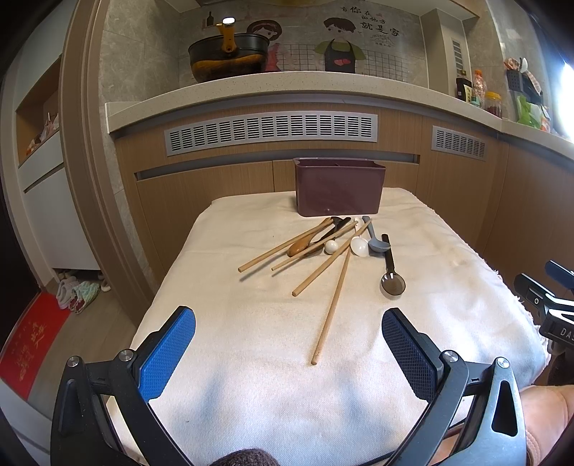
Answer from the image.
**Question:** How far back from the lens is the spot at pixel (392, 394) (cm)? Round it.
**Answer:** 15cm

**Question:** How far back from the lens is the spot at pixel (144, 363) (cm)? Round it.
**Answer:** 6cm

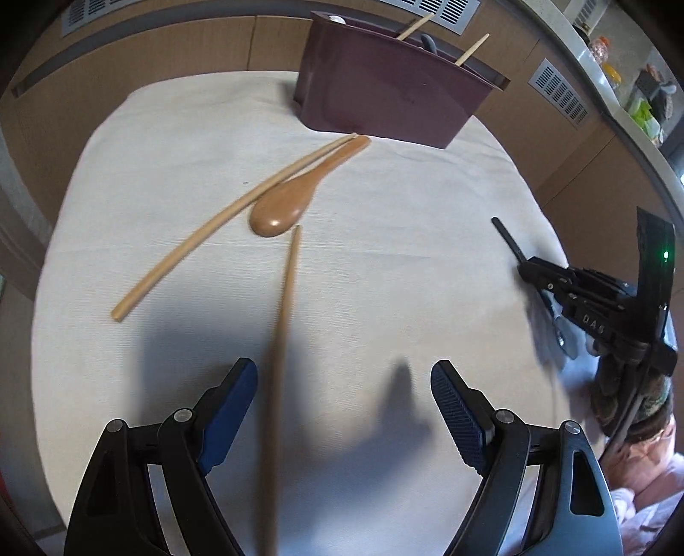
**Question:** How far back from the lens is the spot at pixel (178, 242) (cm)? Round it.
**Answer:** 13cm

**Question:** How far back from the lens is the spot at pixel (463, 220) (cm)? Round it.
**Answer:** 21cm

